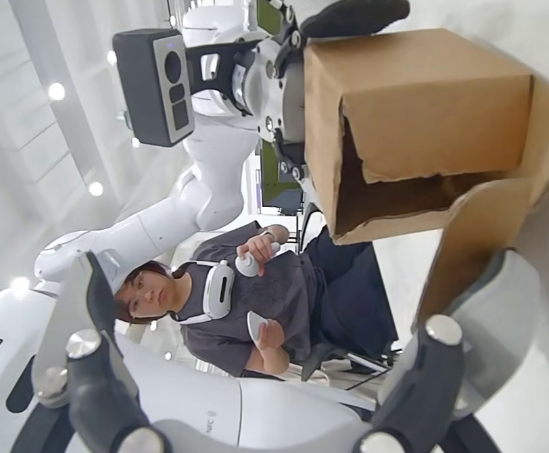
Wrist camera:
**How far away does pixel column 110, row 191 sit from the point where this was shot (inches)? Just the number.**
221

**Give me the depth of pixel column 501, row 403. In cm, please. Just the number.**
14

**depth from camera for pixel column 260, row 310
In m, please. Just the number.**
0.95

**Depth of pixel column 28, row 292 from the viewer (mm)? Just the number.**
455

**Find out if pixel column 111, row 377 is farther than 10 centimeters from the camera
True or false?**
False

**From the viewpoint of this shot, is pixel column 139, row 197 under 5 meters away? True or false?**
False

